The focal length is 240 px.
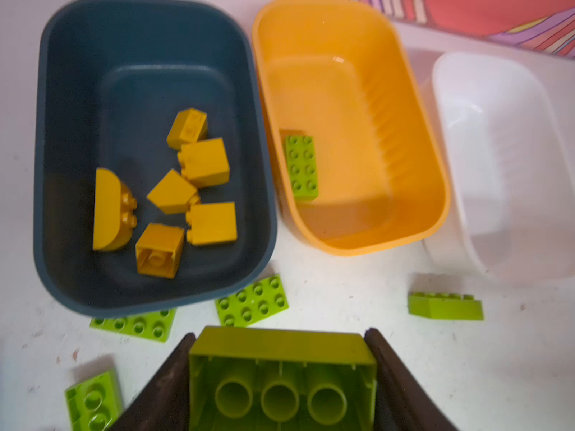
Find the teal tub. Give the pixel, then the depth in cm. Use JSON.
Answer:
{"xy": [73, 112], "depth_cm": 19.2}

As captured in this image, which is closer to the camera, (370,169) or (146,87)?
(146,87)

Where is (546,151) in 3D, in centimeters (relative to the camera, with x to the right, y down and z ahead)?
(30.7, -7.2, 30.8)

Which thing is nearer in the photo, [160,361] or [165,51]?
[160,361]

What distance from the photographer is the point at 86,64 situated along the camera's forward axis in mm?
210

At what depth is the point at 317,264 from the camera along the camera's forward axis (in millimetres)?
263

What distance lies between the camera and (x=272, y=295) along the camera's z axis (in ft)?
0.742

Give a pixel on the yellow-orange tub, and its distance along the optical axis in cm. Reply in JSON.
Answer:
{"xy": [372, 93], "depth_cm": 30.4}

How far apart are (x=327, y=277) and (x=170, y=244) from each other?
0.528 feet

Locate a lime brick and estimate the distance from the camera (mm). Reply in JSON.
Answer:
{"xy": [281, 354], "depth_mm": 75}

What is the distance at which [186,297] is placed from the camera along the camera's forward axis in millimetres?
164

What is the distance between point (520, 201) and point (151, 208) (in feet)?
1.452

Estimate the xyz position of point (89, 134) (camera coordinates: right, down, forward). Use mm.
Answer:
(-185, -70, 212)

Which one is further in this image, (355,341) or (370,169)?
(370,169)

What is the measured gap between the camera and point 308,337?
84 mm

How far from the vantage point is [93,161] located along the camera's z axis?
0.696 feet

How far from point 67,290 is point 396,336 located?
0.298m

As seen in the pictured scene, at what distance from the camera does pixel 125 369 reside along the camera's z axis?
0.201 m

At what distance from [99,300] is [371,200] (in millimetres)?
273

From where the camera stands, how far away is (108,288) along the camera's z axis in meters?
0.189
